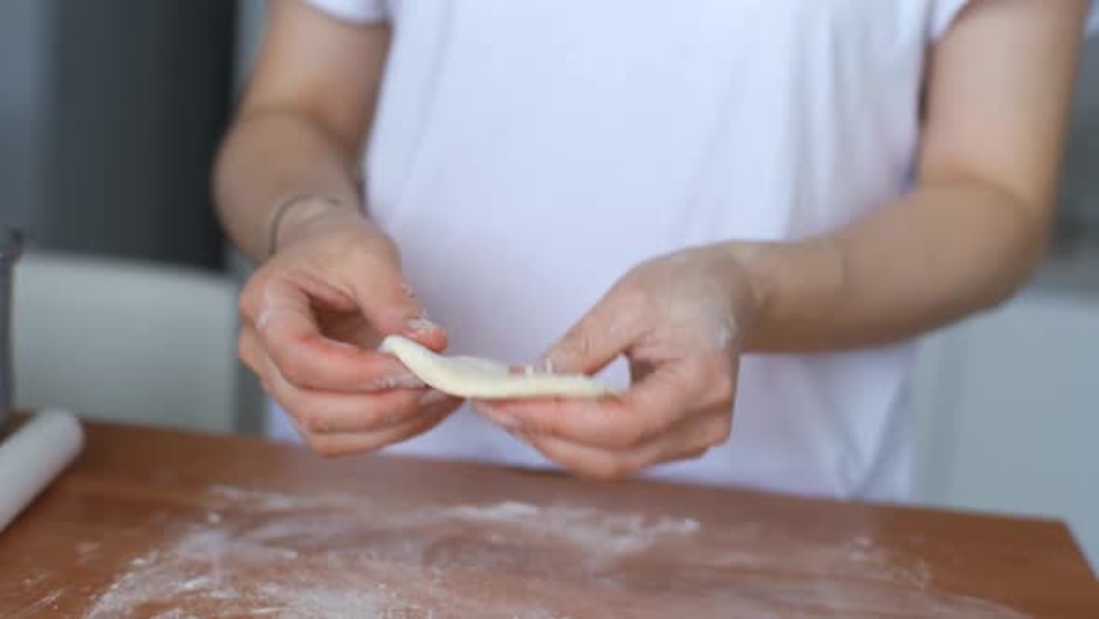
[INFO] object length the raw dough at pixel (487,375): 83 millimetres
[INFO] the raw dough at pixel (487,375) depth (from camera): 637 millimetres
